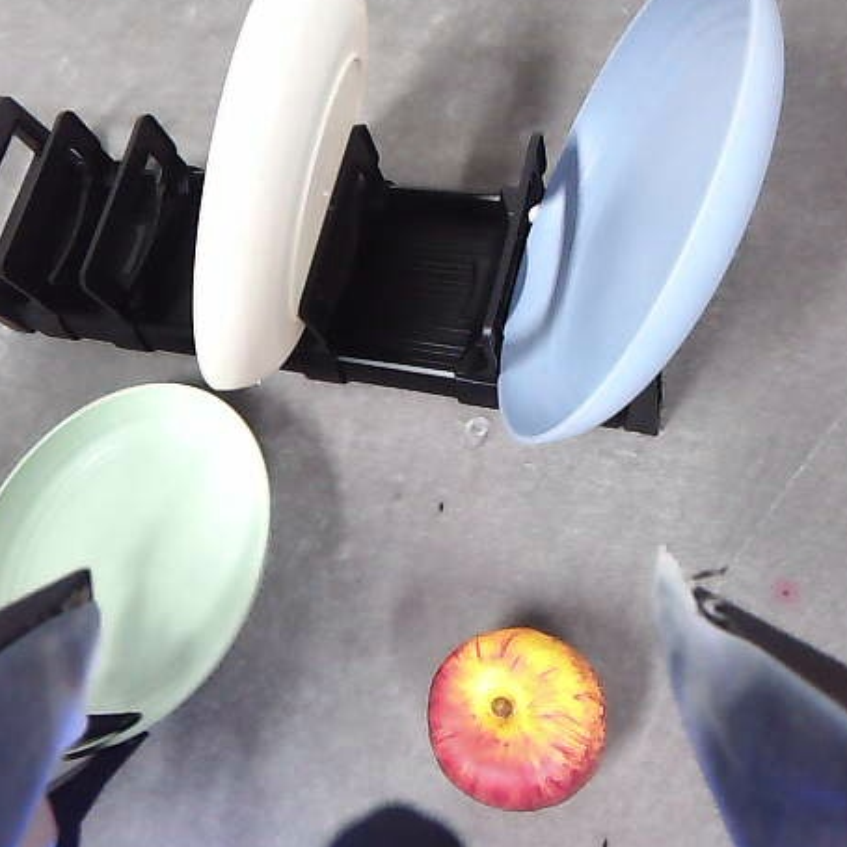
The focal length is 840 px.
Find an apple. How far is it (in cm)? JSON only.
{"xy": [514, 708], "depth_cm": 32.7}
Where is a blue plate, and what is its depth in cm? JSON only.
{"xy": [656, 183], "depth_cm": 34.8}
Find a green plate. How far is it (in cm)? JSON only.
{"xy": [142, 490], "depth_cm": 47.1}
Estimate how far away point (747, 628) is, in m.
0.111
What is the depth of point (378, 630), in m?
0.413
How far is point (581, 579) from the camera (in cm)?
39.2
